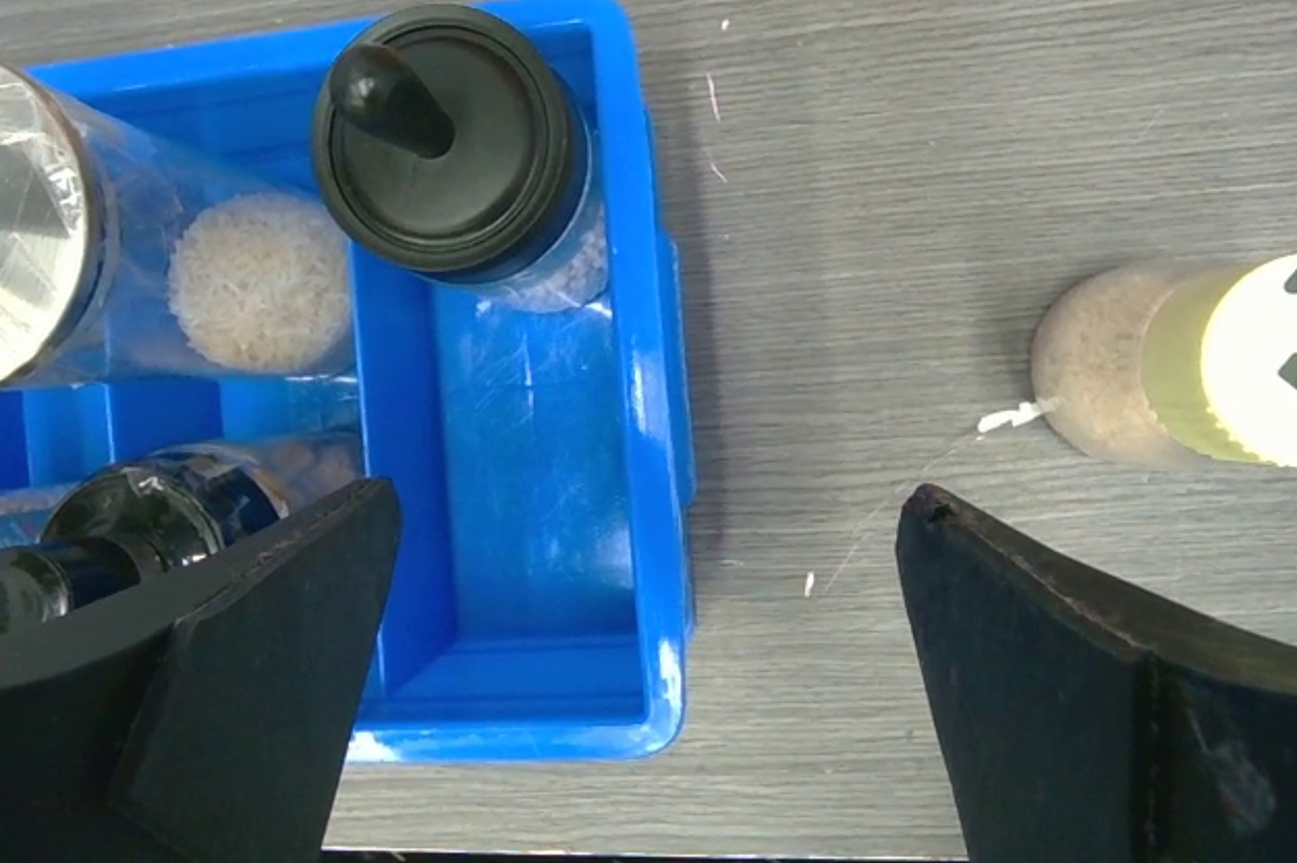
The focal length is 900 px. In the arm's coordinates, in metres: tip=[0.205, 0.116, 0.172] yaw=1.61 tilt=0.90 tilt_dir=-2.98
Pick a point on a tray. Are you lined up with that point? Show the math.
Tray: at (515, 509)
Going straight down, the gripper lands at: (719, 455)
Offset right in the image ≈ -0.071 m
Offset up in the image ≈ -0.019 m
Image right, in the arm's axes = (cos(yaw), sin(yaw)) = (cos(1.61), sin(1.61)) = (-0.039, 0.999)
Image up, in the arm's axes = (-sin(yaw), cos(yaw)) = (-0.999, -0.039)
Move = offset right × image right + offset up × image up = -0.071 × (-0.039, 0.999) + (-0.019) × (-0.999, -0.039) = (0.022, -0.070) m
Goal = tip + move = (0.205, 0.116) + (0.022, -0.070) = (0.227, 0.046) m
Distance to move = √(0.022² + (-0.070)²) = 0.073 m
Lined up (within 0.02 m)? 0.073 ≥ 0.02, so no
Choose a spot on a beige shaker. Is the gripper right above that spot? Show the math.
Beige shaker: at (1242, 359)
Going straight down, the gripper lands at: (719, 455)
Offset right in the image ≈ 0.120 m
Offset up in the image ≈ 0.027 m
Image right, in the arm's axes = (cos(yaw), sin(yaw)) = (cos(1.61), sin(1.61)) = (-0.039, 0.999)
Image up, in the arm's axes = (-sin(yaw), cos(yaw)) = (-0.999, -0.039)
Move = offset right × image right + offset up × image up = 0.120 × (-0.039, 0.999) + 0.027 × (-0.999, -0.039) = (-0.032, 0.119) m
Goal = tip + move = (0.205, 0.116) + (-0.032, 0.119) = (0.173, 0.235) m
Distance to move = √((-0.032)² + 0.119²) = 0.123 m
Lined up (within 0.02 m)? 0.123 ≥ 0.02, so no
